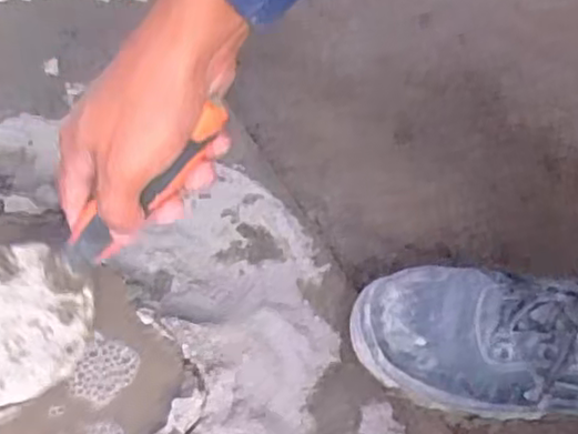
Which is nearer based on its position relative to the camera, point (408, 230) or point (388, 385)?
point (388, 385)

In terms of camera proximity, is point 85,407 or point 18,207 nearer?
point 85,407

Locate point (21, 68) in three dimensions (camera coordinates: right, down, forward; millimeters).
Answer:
(-274, -153, 744)

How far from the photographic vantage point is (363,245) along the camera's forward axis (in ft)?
2.09

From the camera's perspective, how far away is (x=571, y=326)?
477mm

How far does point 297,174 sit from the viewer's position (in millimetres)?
678

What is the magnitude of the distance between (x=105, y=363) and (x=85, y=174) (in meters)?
0.17

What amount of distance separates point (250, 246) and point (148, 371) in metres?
0.17

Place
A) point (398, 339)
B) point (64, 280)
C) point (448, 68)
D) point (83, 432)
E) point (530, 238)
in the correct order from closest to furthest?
point (64, 280), point (83, 432), point (398, 339), point (530, 238), point (448, 68)

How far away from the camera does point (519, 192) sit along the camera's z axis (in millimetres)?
683

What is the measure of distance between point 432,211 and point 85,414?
351 millimetres

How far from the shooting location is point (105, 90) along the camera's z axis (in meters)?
0.34

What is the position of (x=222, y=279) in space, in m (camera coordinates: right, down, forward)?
(-0.054, 0.050, 0.594)

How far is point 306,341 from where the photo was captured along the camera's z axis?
0.57 meters

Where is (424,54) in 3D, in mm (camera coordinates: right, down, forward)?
(144, -173, 798)

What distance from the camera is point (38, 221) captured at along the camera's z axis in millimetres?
564

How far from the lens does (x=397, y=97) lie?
75.1cm

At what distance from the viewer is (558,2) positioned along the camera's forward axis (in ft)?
2.83

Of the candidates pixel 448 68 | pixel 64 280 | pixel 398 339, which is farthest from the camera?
pixel 448 68

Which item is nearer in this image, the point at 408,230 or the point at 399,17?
the point at 408,230

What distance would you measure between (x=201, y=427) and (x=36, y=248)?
16.0 centimetres

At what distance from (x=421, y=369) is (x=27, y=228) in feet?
1.03

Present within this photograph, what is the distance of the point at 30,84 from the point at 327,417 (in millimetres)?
443
